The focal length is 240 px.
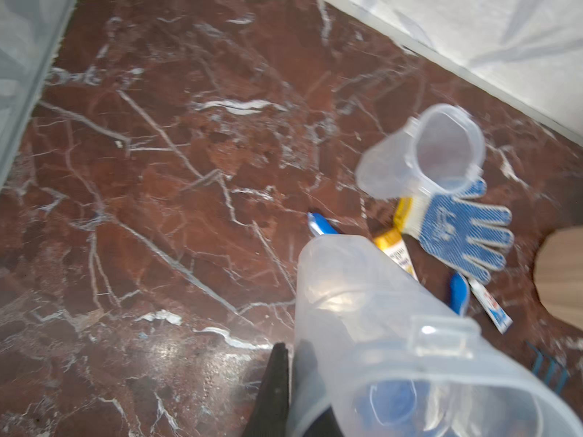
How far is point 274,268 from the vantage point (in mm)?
347

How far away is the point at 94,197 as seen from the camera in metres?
0.306

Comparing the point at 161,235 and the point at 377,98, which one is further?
the point at 377,98

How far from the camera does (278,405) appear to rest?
2.59 inches

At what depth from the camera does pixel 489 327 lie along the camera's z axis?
0.413 m

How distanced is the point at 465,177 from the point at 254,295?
284 millimetres

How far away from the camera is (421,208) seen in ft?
1.241

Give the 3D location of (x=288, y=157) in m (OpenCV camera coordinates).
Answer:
(-0.004, -0.081, 0.352)

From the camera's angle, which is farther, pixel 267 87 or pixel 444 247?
pixel 444 247

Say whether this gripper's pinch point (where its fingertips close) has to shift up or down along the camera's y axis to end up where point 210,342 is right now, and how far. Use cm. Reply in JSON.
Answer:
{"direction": "down", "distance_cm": 10.6}

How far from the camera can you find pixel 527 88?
1.392 ft

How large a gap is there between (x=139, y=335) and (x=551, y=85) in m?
0.726

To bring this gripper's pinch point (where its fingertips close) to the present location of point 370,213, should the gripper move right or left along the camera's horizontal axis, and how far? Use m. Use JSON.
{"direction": "right", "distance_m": 0.121}

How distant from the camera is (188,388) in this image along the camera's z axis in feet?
1.066

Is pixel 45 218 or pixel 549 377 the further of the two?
pixel 549 377

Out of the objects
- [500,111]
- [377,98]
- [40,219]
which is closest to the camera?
[40,219]

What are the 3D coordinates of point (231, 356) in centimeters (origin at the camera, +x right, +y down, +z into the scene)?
(-8.2, 17.6, 33.5)

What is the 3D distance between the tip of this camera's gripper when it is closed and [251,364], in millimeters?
287

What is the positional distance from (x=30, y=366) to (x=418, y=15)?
2.256 ft

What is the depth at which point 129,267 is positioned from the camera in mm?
313

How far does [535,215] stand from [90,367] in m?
0.718

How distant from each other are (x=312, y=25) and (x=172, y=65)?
20.5 cm

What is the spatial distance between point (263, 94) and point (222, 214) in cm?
16.9

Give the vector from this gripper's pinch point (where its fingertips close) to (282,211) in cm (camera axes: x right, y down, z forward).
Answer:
(-1.3, -6.0, 25.4)

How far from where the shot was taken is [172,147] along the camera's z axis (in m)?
0.323

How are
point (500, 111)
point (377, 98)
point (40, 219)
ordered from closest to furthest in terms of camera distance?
point (40, 219) < point (377, 98) < point (500, 111)

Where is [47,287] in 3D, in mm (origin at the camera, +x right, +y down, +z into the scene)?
(-292, 77, 296)
